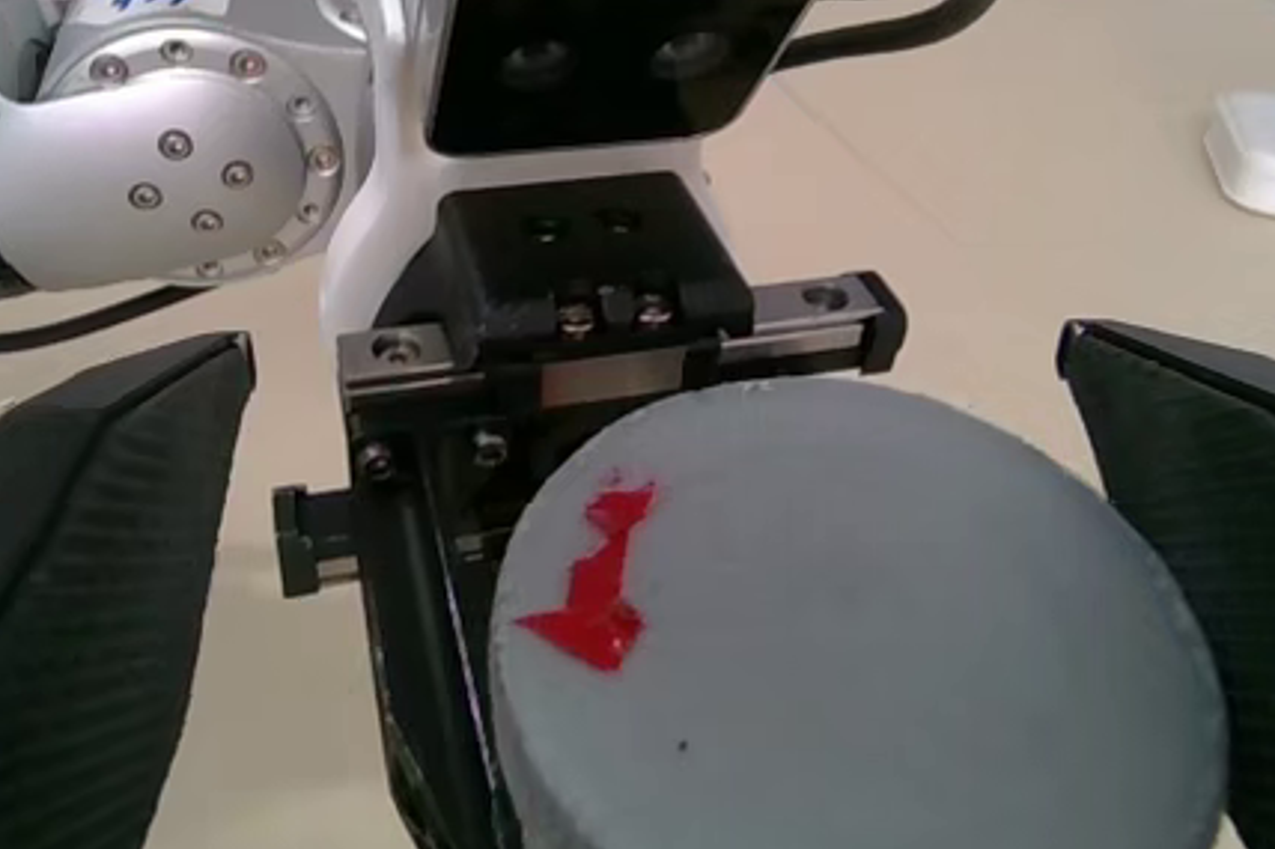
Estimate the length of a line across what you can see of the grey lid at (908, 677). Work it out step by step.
Real size: about 4.6 cm
Edge pixels: (490, 677), (1216, 677)
Apparent size = 1216 - 490 = 726 px
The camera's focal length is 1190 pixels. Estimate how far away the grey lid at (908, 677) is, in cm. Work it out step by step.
Depth = focal length * real size / apparent size = 1190 * 4.6 / 726 = 7.5 cm
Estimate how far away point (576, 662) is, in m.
0.07
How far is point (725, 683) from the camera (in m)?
0.07
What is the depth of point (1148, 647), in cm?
7.6
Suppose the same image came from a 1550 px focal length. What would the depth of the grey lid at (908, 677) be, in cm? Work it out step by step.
Depth = focal length * real size / apparent size = 1550 * 4.6 / 726 = 9.8 cm
